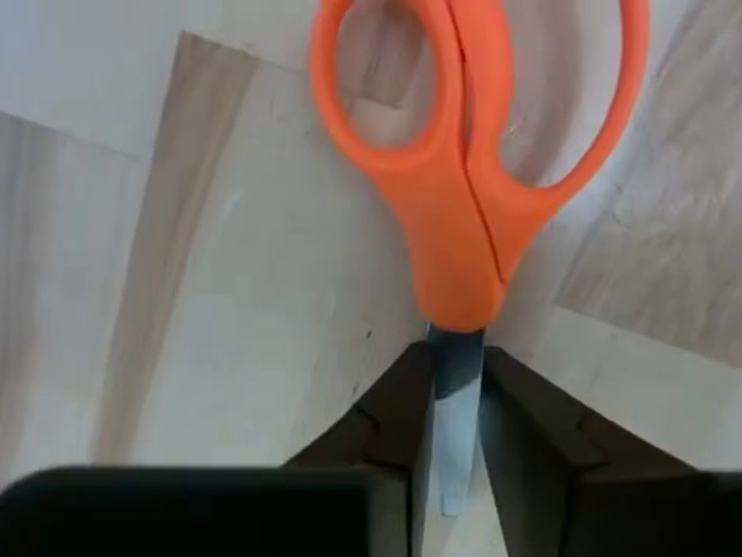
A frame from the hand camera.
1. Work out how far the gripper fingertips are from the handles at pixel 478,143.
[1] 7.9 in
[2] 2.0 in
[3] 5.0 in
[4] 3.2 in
2
